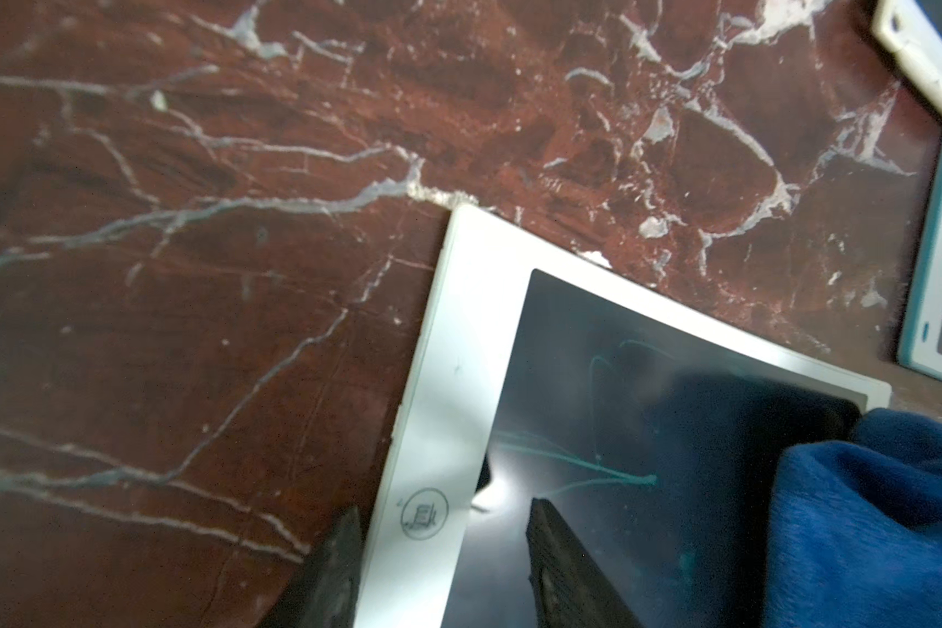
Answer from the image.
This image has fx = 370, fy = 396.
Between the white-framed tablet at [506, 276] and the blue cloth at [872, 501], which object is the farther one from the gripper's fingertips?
blue cloth
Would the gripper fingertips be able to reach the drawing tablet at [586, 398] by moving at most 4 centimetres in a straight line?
no
